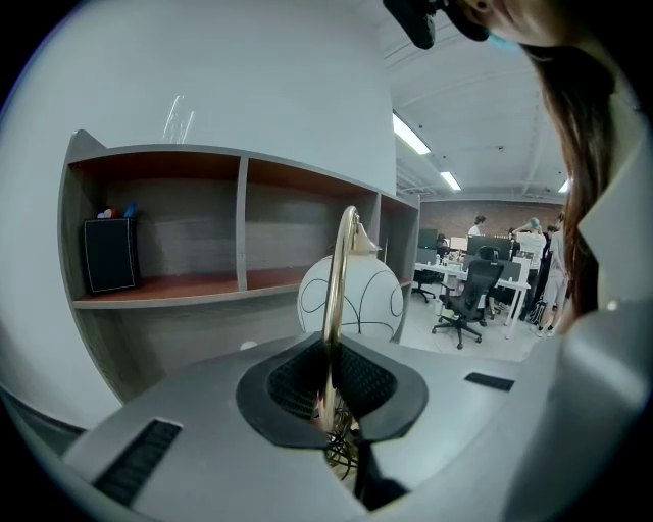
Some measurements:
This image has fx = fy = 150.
Pixel column 292, row 308 sits 395 mm from the camera.
The Euclidean distance from pixel column 292, row 308 to pixel column 417, row 260 measures 2192 mm.
Pixel column 217, row 210 is at a depth of 260 mm.
From the viewpoint of this photo, pixel column 339, row 171 is 395 mm away.
The estimated depth of pixel column 417, row 260 from the camera is 2043 mm.
A string stretched from pixel column 339, row 171 to pixel column 207, row 356 would measure 589 mm.
